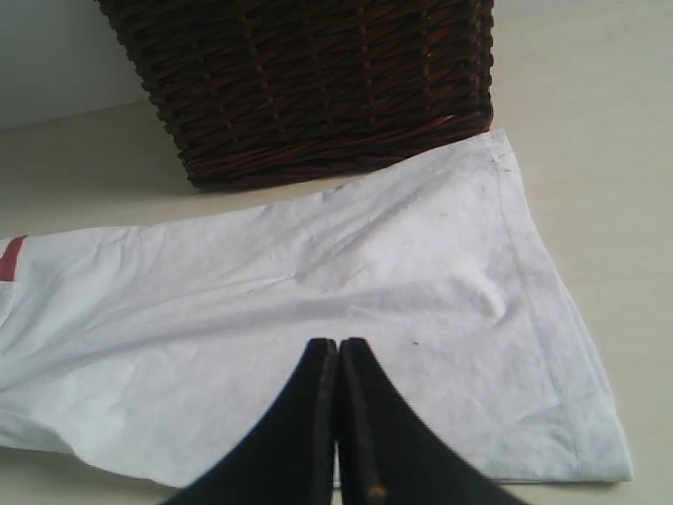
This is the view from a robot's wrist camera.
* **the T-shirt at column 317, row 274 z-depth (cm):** 37
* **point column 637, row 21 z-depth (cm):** 56
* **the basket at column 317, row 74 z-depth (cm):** 40
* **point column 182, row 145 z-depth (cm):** 46
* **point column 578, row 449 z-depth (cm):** 25
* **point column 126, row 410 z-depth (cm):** 31
